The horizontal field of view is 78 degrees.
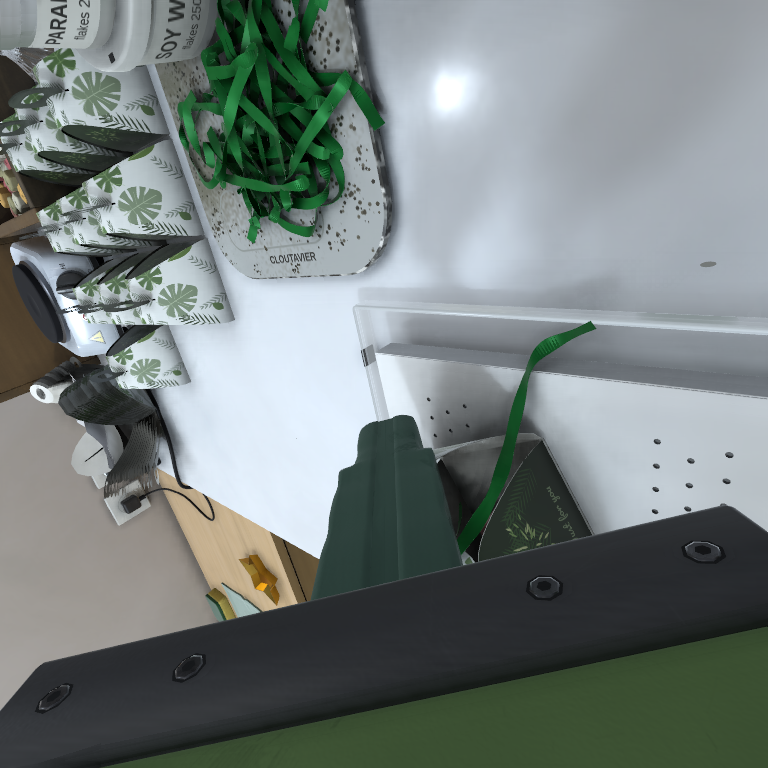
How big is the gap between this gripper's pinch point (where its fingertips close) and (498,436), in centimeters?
5.2

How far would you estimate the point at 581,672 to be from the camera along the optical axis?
5.0cm

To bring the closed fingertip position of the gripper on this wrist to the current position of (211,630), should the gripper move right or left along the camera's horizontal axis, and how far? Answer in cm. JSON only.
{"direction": "left", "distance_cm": 3.0}

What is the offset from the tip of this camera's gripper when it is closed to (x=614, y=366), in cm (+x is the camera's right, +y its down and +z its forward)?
(8.7, -3.1, 0.3)

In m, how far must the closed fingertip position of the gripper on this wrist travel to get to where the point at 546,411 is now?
0.07

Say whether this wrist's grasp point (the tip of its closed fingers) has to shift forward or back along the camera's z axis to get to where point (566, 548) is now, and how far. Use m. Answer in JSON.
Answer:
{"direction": "back", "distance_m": 0.115}

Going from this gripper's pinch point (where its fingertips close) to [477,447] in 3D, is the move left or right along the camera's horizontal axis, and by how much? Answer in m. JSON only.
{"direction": "right", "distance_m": 0.042}

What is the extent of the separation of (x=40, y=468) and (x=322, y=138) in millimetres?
1106

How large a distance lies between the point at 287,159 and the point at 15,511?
1109mm

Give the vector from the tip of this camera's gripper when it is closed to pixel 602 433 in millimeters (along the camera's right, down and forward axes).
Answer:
(84, -5, 6)

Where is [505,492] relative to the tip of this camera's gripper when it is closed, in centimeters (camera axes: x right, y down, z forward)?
(4.7, 2.1, 1.4)

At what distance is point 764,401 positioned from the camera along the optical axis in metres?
0.15

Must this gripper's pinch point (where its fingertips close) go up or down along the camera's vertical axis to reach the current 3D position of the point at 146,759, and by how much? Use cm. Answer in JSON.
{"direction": "down", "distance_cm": 1.9}

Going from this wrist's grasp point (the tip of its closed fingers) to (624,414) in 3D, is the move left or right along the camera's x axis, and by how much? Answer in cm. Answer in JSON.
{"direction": "right", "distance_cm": 8.8}

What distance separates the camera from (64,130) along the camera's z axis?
33.1 centimetres

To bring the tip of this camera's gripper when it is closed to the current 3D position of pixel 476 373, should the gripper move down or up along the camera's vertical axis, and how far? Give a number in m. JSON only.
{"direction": "up", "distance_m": 0.029}

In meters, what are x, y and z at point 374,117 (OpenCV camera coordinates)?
(-0.004, -0.121, 0.216)

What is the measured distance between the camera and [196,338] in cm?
46.1

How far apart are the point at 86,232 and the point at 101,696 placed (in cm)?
41.3

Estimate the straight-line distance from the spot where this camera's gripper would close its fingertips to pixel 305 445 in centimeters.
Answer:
24.0
